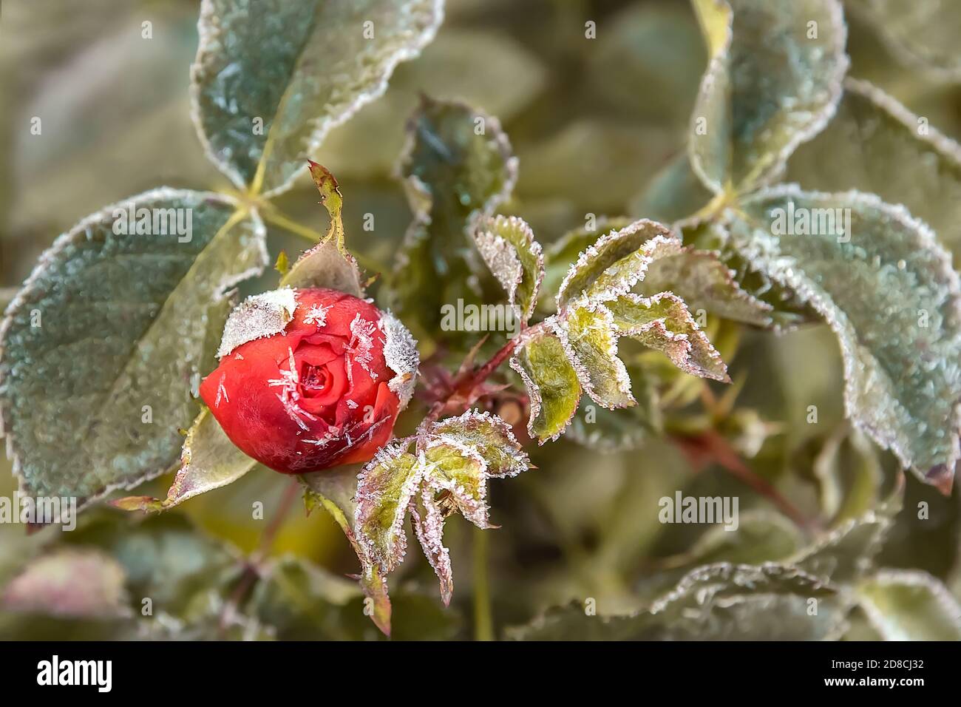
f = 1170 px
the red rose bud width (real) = 3.1 cm
